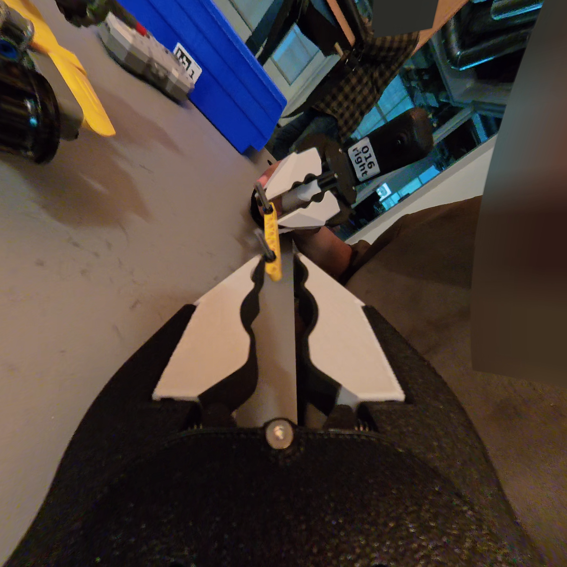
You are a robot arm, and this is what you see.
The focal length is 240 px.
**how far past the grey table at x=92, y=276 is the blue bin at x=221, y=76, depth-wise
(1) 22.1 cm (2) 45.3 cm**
(1)

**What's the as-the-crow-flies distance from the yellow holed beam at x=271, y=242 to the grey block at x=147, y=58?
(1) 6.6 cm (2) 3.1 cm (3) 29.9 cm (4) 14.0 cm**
(3)

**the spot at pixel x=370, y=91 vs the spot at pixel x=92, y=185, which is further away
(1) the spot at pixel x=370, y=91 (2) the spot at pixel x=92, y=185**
(1)

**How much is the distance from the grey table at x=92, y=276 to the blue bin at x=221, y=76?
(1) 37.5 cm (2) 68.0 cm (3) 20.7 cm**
(1)

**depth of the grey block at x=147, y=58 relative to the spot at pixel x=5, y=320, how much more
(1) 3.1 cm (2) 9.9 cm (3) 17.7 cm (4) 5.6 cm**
(3)

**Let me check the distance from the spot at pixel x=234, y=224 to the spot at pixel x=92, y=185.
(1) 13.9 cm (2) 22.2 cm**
(1)

